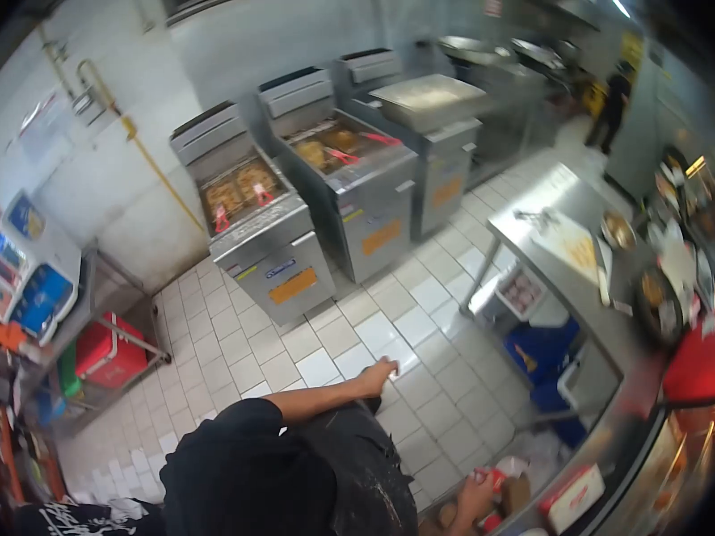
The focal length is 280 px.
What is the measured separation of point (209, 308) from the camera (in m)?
1.625

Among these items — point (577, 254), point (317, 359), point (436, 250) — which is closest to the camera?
point (577, 254)

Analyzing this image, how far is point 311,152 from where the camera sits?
3.922 ft

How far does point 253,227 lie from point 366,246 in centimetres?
57.8

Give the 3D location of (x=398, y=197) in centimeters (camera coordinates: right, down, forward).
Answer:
(18.5, -31.4, 118.7)

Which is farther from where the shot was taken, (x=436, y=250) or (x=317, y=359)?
(x=436, y=250)

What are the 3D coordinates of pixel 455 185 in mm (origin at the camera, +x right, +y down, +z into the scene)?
(552, -462, 1431)

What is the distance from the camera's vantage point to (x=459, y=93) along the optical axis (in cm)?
108.6

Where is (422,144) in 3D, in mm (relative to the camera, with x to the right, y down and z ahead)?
(282, -535, 1084)

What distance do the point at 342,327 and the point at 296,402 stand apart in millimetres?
1074

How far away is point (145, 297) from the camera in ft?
4.751

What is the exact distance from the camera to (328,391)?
508 millimetres

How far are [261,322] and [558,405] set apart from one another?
169.4 cm

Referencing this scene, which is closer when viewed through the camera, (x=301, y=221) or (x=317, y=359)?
(x=301, y=221)

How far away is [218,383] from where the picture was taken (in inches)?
53.47

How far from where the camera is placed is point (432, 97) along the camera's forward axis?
104.7 cm

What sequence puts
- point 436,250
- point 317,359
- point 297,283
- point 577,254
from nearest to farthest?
point 577,254
point 297,283
point 317,359
point 436,250

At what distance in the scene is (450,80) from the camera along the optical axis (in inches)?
43.46

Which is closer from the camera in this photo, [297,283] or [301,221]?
[301,221]

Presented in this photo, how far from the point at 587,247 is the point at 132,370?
234.6 cm

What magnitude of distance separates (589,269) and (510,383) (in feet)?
2.380

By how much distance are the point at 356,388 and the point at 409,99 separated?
3.810ft

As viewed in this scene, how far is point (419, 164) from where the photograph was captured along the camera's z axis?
1.124 metres
